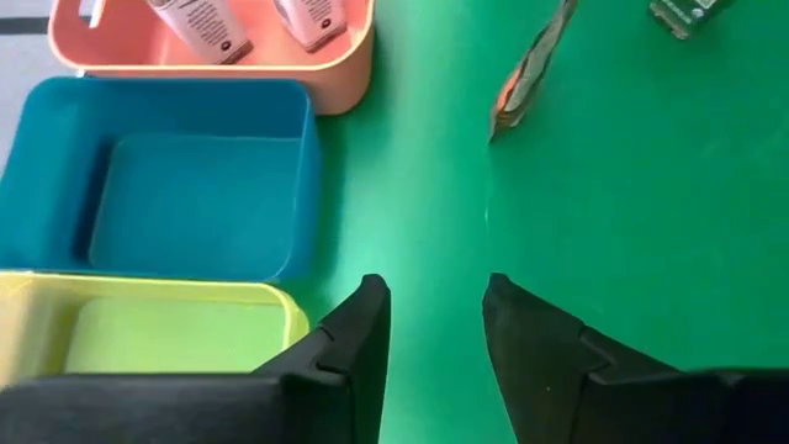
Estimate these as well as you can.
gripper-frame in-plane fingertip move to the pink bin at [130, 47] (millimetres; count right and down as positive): -220, -81
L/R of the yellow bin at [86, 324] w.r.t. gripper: left
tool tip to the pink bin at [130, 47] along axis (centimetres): 24
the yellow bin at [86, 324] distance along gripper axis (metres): 0.14
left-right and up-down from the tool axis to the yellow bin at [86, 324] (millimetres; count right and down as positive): -229, 105
